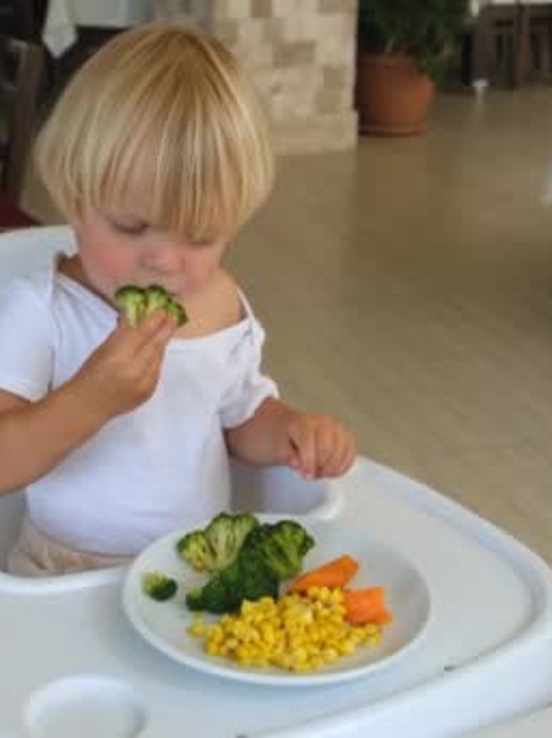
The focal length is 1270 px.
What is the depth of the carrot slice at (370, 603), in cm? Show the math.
Endpoints: (344, 606), (387, 606)
True size ≈ 2.8 cm
Size in pixels = 387 - 344 = 43 px
Distance from the camera = focal length · true size / size in pixels = 1270 · 2.8 / 43 = 82.7 cm
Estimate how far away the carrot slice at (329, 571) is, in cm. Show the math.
Endpoints: (292, 591), (355, 560)
True size ≈ 4.7 cm
Size in pixels = √((355 - 292)² + (591 - 560)²) = 70 px
Distance from the camera = focal length · true size / size in pixels = 1270 · 4.7 / 70 = 85.3 cm
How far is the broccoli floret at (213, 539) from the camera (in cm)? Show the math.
Endpoints: (184, 562), (258, 518)
True size ≈ 5.8 cm
Size in pixels = √((258 - 184)² + (562 - 518)²) = 86 px
Distance from the camera = focal length · true size / size in pixels = 1270 · 5.8 / 86 = 85.7 cm
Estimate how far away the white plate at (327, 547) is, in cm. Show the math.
Endpoints: (124, 579), (428, 622)
True size ≈ 19.9 cm
Size in pixels = √((428 - 124)² + (622 - 579)²) = 307 px
Distance from the camera = focal length · true size / size in pixels = 1270 · 19.9 / 307 = 82.3 cm
